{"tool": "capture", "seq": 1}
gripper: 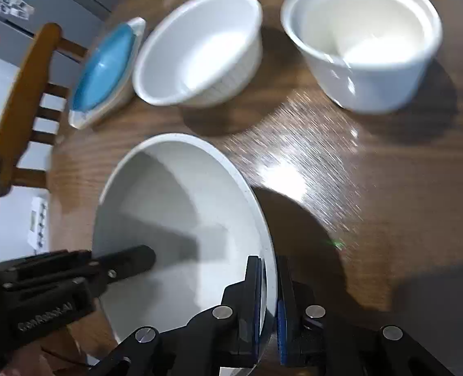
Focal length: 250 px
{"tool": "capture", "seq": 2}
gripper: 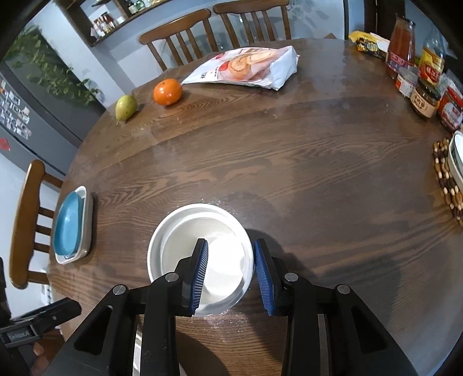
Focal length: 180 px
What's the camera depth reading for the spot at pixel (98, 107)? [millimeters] The camera is 964 millimeters from the spot at pixel (98, 107).
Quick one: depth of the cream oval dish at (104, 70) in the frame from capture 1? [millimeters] It's roughly 306 millimeters from the lens.
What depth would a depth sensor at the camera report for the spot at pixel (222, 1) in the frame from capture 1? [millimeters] 171 millimeters or so.
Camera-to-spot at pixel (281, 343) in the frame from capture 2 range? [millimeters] Somewhere near 123 millimeters.
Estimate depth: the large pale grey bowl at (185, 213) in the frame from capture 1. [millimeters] About 167 millimeters.
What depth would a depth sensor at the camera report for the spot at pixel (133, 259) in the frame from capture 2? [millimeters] It's roughly 201 millimeters from the lens.
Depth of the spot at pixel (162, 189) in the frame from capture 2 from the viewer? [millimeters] It's roughly 230 millimeters from the lens.
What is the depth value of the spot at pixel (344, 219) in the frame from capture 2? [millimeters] 154 millimeters.
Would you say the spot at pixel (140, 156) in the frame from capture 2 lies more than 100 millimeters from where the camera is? yep
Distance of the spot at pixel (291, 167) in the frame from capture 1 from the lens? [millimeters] Looks like 158 millimeters.
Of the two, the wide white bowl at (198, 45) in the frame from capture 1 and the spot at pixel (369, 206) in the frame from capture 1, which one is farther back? The wide white bowl at (198, 45) in the frame from capture 1, by depth.
